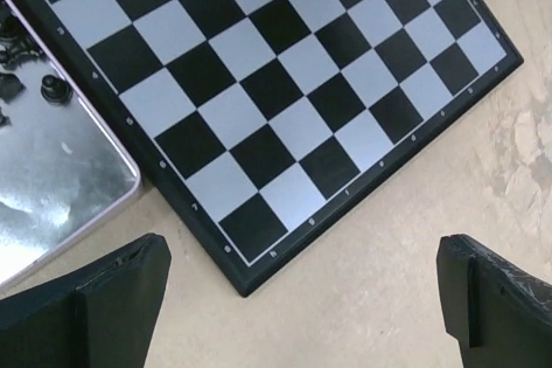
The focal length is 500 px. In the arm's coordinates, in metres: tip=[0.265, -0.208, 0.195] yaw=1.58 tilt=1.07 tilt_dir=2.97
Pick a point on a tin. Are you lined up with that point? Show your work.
Tin: pixel (32, 203)
Where the gripper would land if lowered vertically: (237, 257)
Error right in the picture ≈ -0.117 m
Error up in the picture ≈ 0.029 m
Picture right, in the arm's axes = (cos(yaw), sin(yaw)) = (cos(1.58), sin(1.58)) = (-0.009, 1.000)
Picture up, in the arm's axes = (-sin(yaw), cos(yaw)) = (-1.000, -0.009)
Move = error right * picture right + error up * picture up = -0.117 * (-0.009, 1.000) + 0.029 * (-1.000, -0.009) = (-0.028, -0.117) m
Target = tip + move = (0.265, -0.208) + (-0.028, -0.117) = (0.237, -0.325) m
Length of the move = sqrt((-0.028)^2 + (-0.117)^2) = 0.120 m
Lined up (within 0.02 m)? 0.120 >= 0.02, so no
